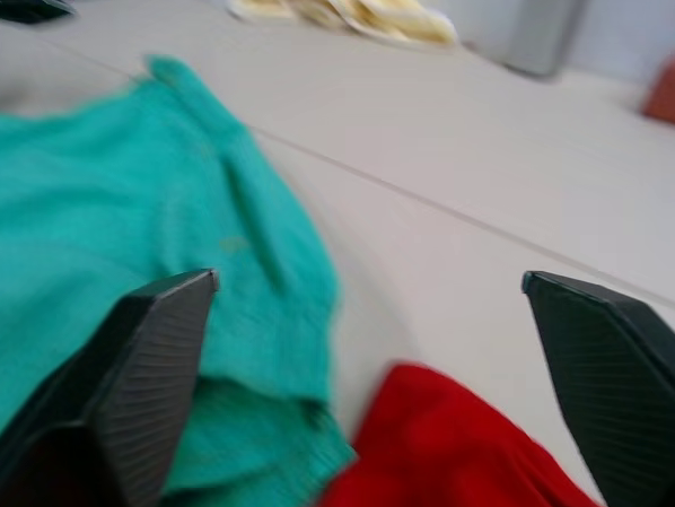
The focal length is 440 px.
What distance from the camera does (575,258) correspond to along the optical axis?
0.264 m

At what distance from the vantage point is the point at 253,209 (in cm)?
24.1

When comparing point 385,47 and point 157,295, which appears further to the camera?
point 385,47

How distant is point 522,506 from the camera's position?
0.413 feet

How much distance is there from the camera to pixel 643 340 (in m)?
0.064

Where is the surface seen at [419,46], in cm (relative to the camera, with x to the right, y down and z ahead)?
(11.2, -28.3, 60.0)

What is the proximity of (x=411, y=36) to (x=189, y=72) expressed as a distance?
1.170 feet

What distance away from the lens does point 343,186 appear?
30.8cm

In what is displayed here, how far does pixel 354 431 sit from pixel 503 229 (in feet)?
0.568

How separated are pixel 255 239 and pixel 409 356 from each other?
0.314ft

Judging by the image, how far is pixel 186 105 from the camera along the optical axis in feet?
1.117

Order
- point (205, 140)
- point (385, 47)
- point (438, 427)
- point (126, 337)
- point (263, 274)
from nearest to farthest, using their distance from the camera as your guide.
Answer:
1. point (126, 337)
2. point (438, 427)
3. point (263, 274)
4. point (205, 140)
5. point (385, 47)

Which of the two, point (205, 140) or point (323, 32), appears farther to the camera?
point (323, 32)

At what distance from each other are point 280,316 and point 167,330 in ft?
0.396

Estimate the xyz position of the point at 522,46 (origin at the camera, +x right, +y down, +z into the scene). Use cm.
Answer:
(22.6, -25.2, 53.0)

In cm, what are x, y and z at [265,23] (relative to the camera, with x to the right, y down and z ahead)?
(-10.5, -33.8, 64.5)

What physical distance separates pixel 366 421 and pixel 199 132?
236 millimetres

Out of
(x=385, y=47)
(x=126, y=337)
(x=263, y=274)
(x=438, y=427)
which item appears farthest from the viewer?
(x=385, y=47)

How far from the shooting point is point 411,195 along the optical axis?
30.6 cm

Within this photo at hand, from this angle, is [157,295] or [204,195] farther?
[204,195]

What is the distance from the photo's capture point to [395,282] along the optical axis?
0.237 m

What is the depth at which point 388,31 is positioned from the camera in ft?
2.013
